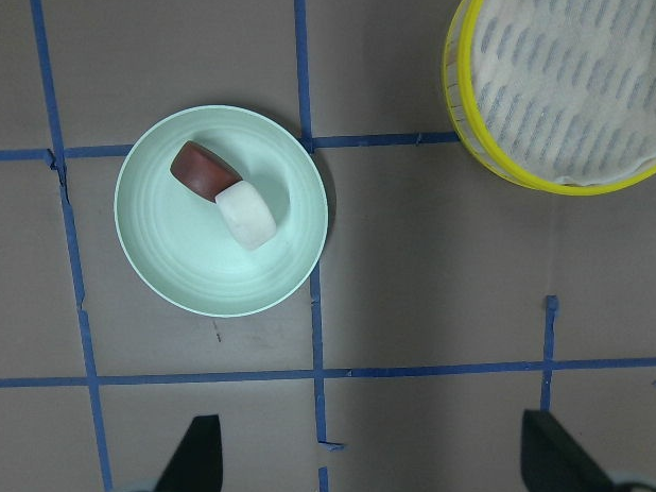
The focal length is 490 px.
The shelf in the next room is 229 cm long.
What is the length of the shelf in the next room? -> The shelf in the next room is 229 cm long.
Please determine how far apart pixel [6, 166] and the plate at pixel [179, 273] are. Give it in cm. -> 19.6 centimetres
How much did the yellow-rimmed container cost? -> Can't tell from the photo.
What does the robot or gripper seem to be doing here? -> It may be about to pick up or place something between the plate and the container, though the exact task isn't certain.
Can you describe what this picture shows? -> A pale green plate holding a brown and white object sits on a grey surface marked with a grid of blue tape, with a yellow-rimmed container at the upper right and dark gripper tips at the bottom edge.
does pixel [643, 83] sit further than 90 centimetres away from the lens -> no
